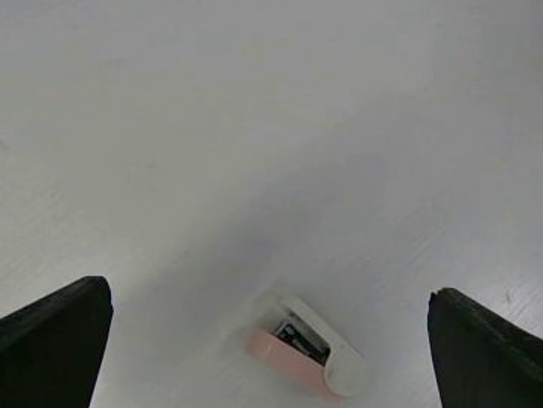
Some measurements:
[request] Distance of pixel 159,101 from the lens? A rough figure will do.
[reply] 35 centimetres
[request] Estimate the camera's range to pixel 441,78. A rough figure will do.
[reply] 40 centimetres
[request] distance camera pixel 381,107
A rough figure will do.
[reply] 38 centimetres
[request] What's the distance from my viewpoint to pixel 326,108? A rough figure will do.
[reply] 37 centimetres
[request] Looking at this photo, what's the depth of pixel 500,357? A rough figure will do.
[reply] 10 centimetres
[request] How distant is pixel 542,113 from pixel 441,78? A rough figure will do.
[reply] 8 centimetres
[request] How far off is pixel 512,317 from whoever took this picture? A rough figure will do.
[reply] 37 centimetres
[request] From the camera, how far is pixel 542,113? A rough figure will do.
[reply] 41 centimetres
